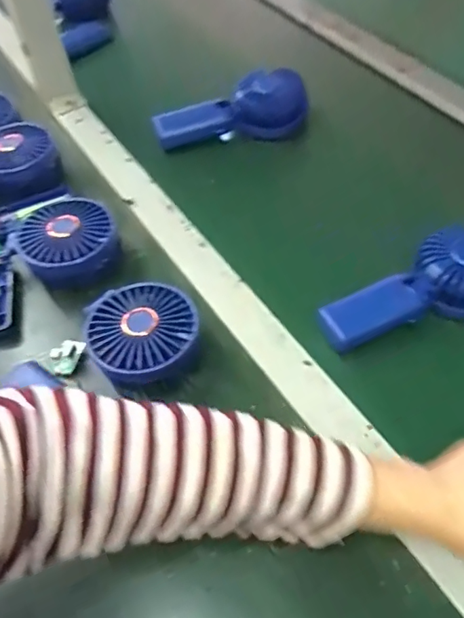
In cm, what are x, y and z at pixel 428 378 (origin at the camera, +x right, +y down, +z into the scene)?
(26.3, 9.5, 65.4)

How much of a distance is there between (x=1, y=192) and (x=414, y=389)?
548 mm

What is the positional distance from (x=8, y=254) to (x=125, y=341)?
181 mm

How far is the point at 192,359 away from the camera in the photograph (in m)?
0.414

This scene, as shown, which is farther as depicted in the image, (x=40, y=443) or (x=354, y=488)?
(x=354, y=488)

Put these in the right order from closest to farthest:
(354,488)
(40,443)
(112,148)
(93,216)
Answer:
(40,443), (354,488), (93,216), (112,148)

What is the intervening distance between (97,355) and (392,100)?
1.711 ft

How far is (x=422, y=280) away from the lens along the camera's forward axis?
440 mm

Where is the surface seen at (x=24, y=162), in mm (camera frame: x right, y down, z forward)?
(-214, -147, 548)

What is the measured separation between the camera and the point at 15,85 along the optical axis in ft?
2.487

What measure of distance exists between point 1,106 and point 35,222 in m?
0.224

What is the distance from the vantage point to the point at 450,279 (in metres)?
0.429

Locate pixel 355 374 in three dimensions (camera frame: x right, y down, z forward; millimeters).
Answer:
(173, 94, 685)

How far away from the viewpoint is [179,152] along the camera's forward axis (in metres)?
0.624

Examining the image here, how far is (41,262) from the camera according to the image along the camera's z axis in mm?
445

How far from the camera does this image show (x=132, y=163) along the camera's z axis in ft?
1.915

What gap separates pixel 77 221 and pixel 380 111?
0.426 meters

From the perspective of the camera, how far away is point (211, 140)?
62.4 cm

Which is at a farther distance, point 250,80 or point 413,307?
point 250,80

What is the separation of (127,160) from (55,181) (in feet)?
0.275

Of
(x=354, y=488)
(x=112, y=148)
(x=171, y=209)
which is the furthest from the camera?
(x=112, y=148)

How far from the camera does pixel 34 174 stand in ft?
1.803

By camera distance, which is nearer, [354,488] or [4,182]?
[354,488]
